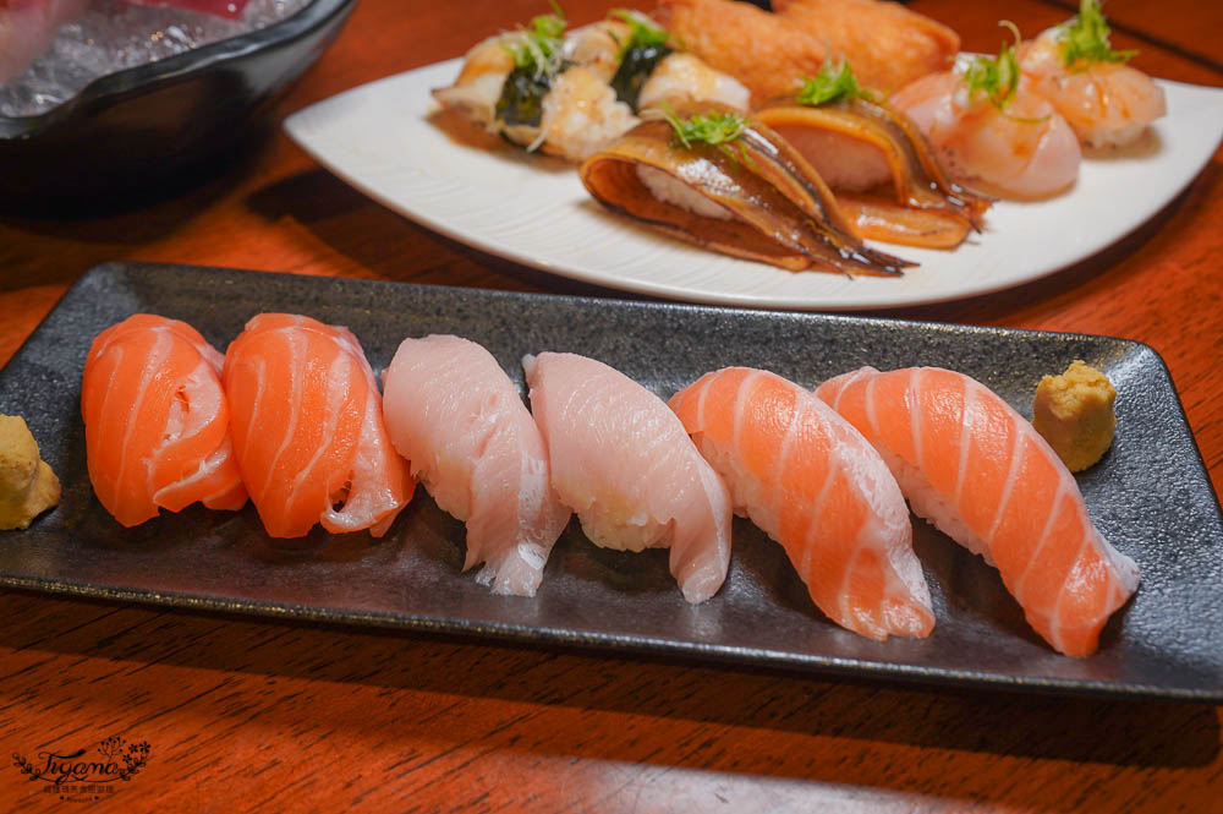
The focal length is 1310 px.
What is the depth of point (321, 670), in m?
0.27
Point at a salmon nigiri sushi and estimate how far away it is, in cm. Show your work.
Location: (992, 492)
Edges: (870, 367), (1109, 615)
Apparent size = sqrt((1109 - 870)**2 + (615 - 367)**2) = 344 px
Physical size ~ 7.2 cm
Depth = focal length * physical size / apparent size = 1310 * 7.2 / 344 = 27.4 cm
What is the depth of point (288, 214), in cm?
40.3
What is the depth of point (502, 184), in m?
0.40
